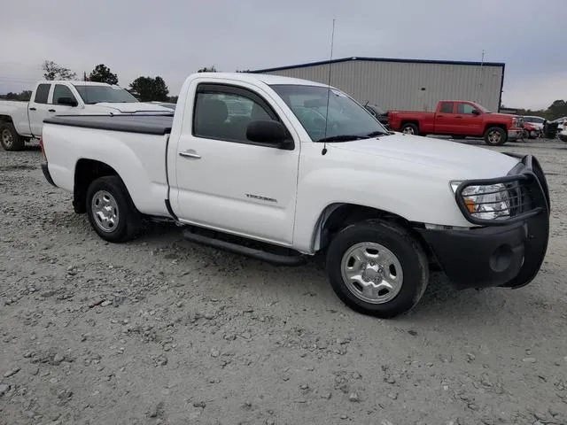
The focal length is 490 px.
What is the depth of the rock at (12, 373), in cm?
301.0
